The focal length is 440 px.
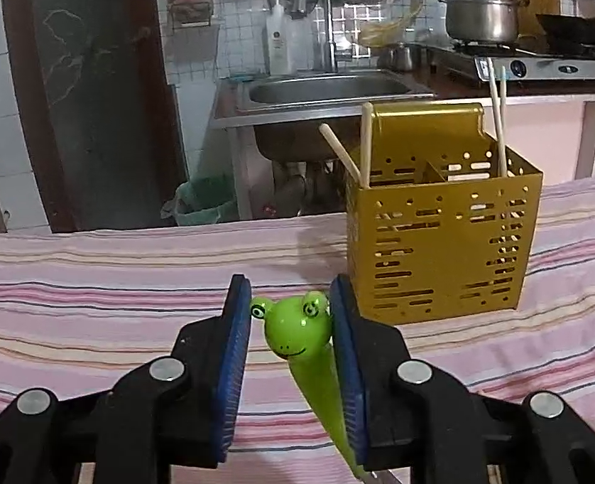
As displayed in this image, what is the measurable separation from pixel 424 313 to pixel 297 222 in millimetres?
206

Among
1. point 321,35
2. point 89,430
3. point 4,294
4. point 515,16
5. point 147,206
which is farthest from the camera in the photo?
point 147,206

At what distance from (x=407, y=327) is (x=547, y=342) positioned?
0.398ft

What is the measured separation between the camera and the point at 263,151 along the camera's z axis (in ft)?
3.863

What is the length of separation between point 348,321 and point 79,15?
1.665 metres

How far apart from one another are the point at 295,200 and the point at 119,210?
0.761 m

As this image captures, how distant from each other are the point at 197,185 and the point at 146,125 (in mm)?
309

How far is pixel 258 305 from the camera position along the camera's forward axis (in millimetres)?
123

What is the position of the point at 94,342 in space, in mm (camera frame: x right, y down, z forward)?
(-176, 92, 350)

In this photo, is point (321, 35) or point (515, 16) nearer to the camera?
point (515, 16)

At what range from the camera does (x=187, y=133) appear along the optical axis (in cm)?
156.4

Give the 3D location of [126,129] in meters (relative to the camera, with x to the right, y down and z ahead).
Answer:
(-0.653, -0.415, 1.546)

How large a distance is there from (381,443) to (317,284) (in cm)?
34.9

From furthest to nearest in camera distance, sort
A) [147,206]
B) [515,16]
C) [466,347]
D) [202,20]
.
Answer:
[147,206]
[202,20]
[515,16]
[466,347]

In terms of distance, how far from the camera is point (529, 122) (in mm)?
1154

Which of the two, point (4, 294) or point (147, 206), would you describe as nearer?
point (4, 294)

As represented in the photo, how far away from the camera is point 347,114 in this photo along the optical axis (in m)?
1.015

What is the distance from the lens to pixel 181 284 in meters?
0.423

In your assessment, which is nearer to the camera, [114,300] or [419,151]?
[419,151]

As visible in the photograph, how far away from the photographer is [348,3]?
128.7cm

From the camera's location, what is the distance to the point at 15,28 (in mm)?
1264

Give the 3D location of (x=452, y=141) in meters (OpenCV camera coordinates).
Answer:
(0.137, -0.085, 0.363)

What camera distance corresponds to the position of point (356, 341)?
9.0 centimetres
